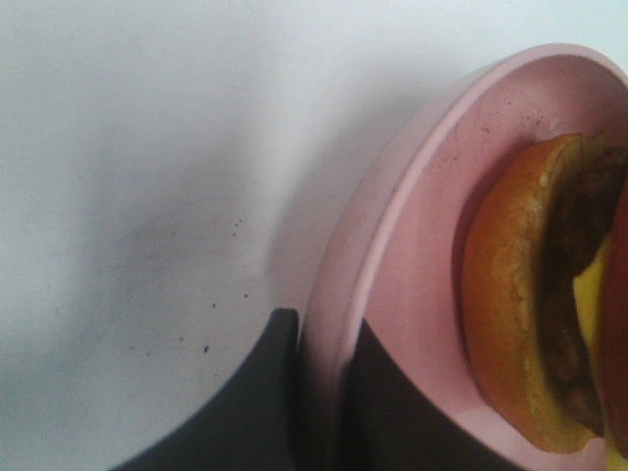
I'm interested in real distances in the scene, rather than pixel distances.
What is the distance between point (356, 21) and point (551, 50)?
0.217ft

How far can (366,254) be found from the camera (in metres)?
0.097

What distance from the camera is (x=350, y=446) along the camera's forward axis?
3.35 inches

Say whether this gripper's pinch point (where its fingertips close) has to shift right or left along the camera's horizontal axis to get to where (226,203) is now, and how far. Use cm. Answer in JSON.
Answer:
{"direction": "left", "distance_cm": 2.7}

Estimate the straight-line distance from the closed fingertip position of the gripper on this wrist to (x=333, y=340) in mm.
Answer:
24

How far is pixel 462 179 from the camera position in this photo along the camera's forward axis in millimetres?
149

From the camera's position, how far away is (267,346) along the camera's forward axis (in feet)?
0.307

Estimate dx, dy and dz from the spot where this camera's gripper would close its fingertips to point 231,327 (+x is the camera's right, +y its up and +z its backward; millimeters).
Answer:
(-26, -3, -31)

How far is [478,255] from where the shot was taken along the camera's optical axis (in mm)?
145

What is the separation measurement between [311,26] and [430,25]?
54mm

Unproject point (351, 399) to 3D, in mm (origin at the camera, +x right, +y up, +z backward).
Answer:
(6, -32, -85)

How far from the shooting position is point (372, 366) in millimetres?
89

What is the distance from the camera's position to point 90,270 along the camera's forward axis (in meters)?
0.129

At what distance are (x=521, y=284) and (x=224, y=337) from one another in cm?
8.8

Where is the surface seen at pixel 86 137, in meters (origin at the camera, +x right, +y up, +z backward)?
(-0.058, 0.020, -0.126)

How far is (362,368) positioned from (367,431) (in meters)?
0.017

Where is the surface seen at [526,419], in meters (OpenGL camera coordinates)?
(0.061, -0.058, -0.143)

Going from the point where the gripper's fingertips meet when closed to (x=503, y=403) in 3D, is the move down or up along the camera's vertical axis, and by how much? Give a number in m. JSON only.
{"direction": "down", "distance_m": 0.024}

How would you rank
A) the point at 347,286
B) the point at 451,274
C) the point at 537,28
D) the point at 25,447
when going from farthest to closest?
the point at 537,28 → the point at 451,274 → the point at 25,447 → the point at 347,286

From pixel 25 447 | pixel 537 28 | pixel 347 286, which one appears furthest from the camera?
pixel 537 28

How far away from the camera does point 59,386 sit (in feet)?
0.417

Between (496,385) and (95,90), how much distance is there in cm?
13.9

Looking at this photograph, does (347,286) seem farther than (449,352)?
No

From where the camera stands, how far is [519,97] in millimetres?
150

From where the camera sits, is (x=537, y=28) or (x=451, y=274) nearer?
(x=451, y=274)

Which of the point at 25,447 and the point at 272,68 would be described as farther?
the point at 272,68

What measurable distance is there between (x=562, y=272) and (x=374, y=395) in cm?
8.0
